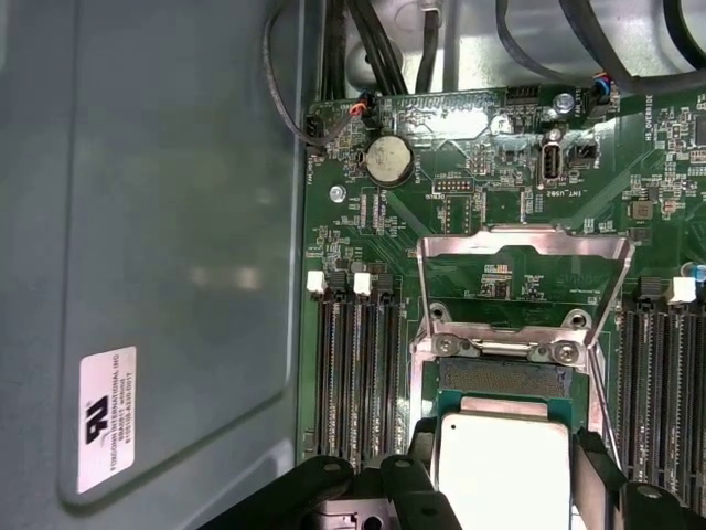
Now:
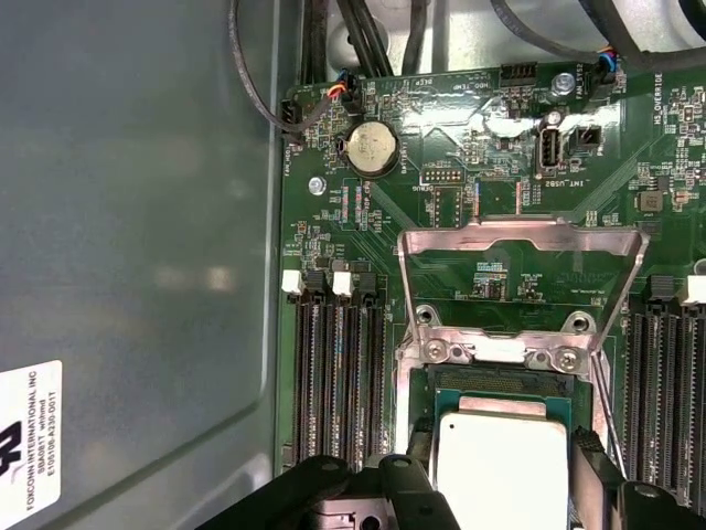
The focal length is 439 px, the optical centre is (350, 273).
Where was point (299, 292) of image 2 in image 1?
[322, 291]
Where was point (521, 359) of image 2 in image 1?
[524, 352]
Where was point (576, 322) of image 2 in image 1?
[574, 319]
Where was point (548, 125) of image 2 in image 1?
[550, 141]
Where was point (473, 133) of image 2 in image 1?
[481, 146]
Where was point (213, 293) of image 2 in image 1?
[243, 291]
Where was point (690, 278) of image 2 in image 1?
[675, 280]
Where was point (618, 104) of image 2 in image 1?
[612, 121]
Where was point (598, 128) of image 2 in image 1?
[595, 144]
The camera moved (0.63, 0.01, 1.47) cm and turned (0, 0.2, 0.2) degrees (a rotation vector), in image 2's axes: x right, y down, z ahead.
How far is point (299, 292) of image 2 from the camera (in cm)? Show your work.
Match in image 1: (322, 291)
Lens distortion: small
Corrected for the turn = (322, 291) rotated by (0, -0.2, -0.2) degrees = (321, 291)
Parallax in x = 321 − 299 = 22 px
Pixels from centre = 321 − 350 = -29 px
Depth = (focal length × move right − pixels from centre × move ahead) ÷ parallax = (439 × 0.63 − (-29) × 1.47) ÷ 22 = (276.57 − (-42.63)) ÷ 22 = 319.2 ÷ 22 = 14.5 cm
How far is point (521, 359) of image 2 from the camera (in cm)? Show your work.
Match in image 1: (524, 352)
Lens distortion: small
Corrected for the turn = (524, 352) rotated by (0, -0.2, -0.2) degrees = (523, 351)
Parallax in y = 351 − 359 = -8 px, too small to triangulate
Depth by eye ≈ 13.6 cm
